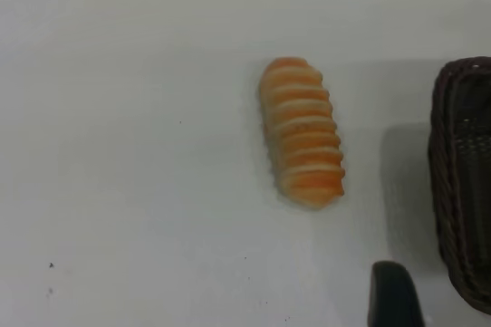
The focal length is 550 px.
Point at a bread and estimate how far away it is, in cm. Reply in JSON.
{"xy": [303, 140], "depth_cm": 47.9}
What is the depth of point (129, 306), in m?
0.44
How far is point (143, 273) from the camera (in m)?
0.45
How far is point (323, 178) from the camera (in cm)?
47.1
